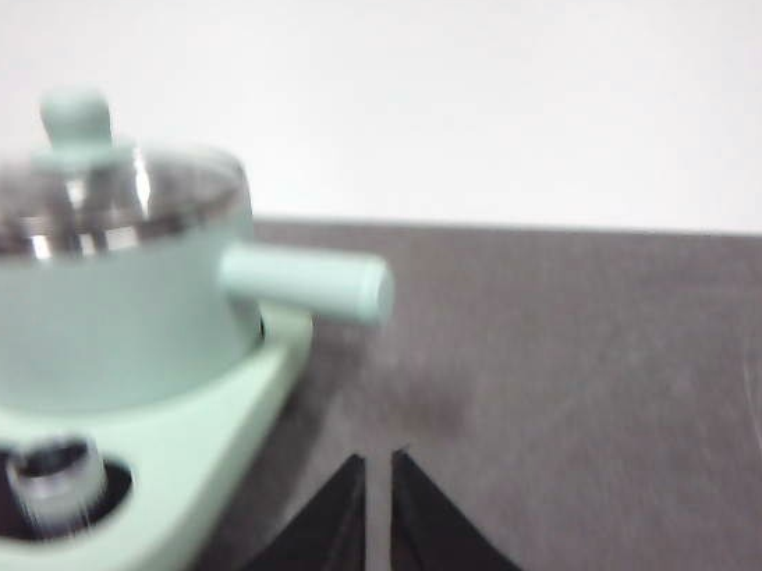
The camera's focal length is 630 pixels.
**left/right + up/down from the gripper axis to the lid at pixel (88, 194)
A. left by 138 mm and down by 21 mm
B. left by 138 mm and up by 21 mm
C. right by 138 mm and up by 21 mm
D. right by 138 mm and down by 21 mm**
B

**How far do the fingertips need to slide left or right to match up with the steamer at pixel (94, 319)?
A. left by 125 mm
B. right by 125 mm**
A

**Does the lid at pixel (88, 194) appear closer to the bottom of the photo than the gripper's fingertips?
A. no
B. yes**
A

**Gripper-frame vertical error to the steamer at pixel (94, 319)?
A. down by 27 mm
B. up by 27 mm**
A

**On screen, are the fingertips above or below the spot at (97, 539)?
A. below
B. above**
B

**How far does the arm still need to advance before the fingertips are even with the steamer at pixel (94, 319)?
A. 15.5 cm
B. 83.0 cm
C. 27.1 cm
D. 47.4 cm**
A

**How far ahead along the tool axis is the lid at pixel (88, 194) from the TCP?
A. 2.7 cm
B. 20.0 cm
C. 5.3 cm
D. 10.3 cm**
B

